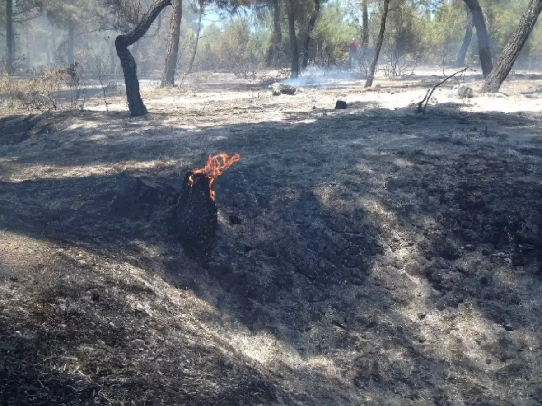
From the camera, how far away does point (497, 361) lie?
14.2ft

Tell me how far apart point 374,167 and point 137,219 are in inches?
139

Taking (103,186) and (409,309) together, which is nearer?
(409,309)

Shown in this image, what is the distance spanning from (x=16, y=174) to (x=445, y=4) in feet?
52.8

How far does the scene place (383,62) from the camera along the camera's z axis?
33.0 meters

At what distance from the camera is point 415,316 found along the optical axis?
4.84 metres

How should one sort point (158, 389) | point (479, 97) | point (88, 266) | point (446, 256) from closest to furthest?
point (158, 389), point (88, 266), point (446, 256), point (479, 97)

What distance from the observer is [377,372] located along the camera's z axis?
416cm

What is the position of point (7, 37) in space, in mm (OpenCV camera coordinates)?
(-12778, -8050, 23031)

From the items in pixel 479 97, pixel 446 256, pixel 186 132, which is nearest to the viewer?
pixel 446 256

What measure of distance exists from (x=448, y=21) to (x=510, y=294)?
23060 mm

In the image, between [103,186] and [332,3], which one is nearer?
[103,186]

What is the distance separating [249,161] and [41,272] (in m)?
4.30

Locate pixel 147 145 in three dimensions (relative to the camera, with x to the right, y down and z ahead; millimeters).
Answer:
(-2284, -1056, 8734)

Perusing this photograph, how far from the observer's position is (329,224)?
6.00 metres

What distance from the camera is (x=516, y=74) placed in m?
19.6

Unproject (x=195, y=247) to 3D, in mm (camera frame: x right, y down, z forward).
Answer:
(-850, 500, 5359)

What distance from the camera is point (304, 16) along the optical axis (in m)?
20.7

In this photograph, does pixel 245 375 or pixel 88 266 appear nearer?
pixel 245 375

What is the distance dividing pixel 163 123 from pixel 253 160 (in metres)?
3.61

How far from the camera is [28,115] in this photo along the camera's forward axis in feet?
36.6

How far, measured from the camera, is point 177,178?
282 inches

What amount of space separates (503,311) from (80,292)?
3995mm
